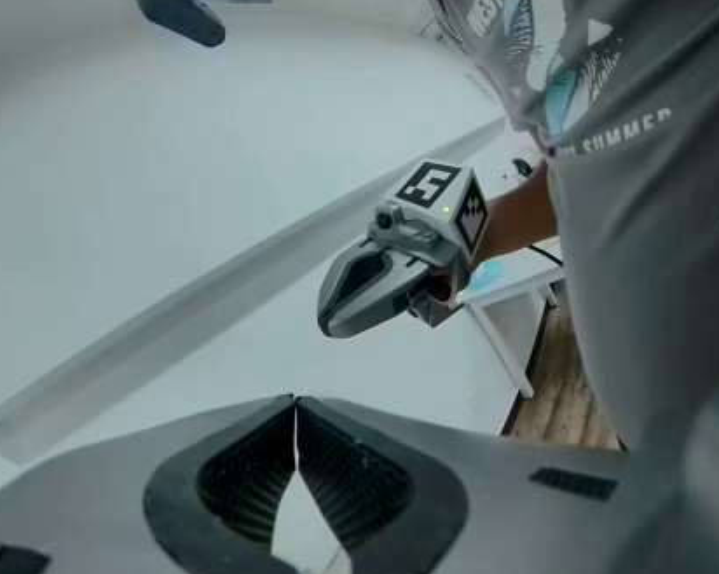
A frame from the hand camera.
### Checking: how far is the point at (x=445, y=88) from my camera right now? (Unit: m) Roughly is fine. Leave out the unit.
1.72

### nearer the camera? the point at (x=419, y=311) or the point at (x=239, y=41)
point at (x=419, y=311)

### Can you tell how far the point at (x=330, y=51) is from the camera? (Unit: m) Roughly is fine. Leave out the unit.
1.12

### Compute the depth of the point at (x=253, y=259) in camera coordinates. (Unit: m) Roughly is fine. Leave out the unit.
0.77

### Is the point at (x=451, y=147) less than 3 metres out from the lens?
yep

### Quick one: depth of the point at (x=126, y=60)? (Unit: m) Roughly is fine. Leave out the unit.
0.53

